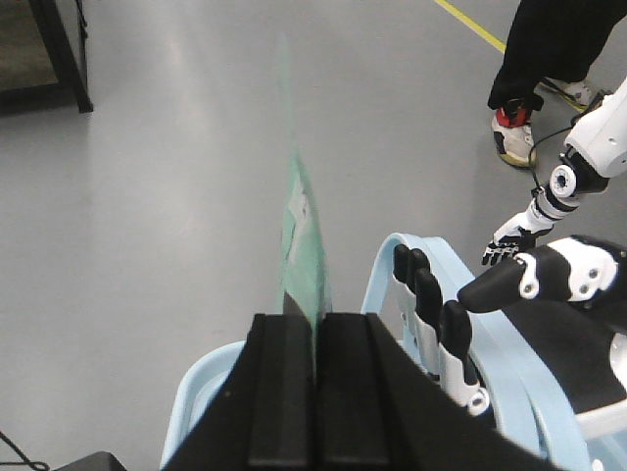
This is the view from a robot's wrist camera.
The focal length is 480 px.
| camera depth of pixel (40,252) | 144.3 cm. |
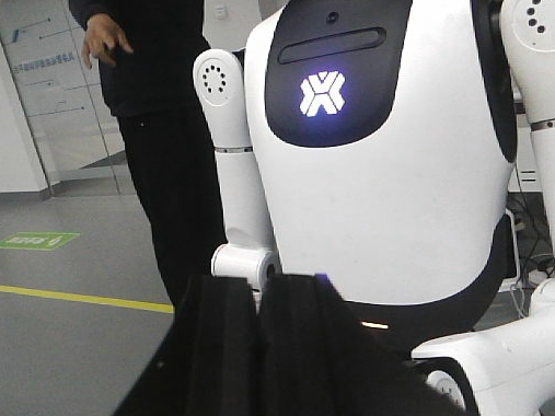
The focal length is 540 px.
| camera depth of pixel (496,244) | 62.8 cm. |
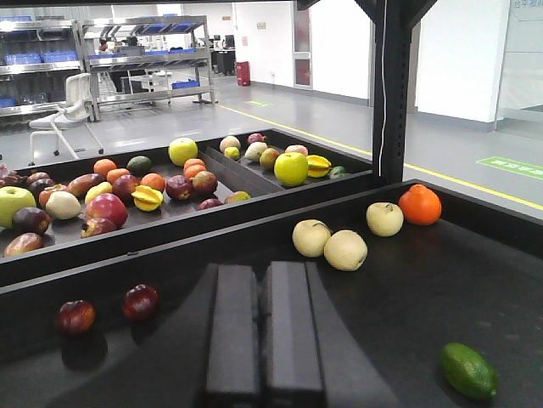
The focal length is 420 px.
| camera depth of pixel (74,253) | 85.9 cm. |
